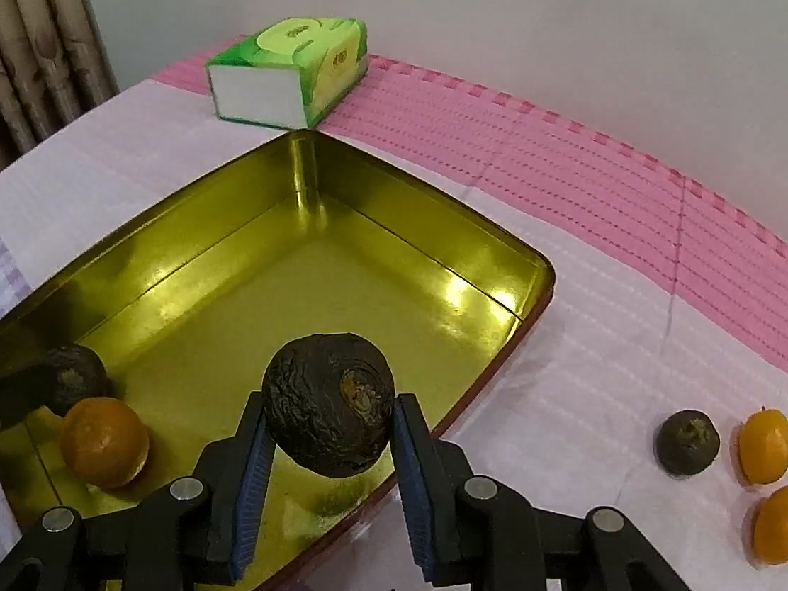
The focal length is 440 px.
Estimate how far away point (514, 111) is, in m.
0.346
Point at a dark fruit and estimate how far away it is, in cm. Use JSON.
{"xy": [328, 387], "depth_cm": 10.4}
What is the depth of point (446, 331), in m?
0.213
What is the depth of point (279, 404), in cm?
10.5
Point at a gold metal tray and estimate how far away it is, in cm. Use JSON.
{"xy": [300, 237], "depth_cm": 26.1}
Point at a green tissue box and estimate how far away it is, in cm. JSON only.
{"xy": [285, 76], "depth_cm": 30.6}
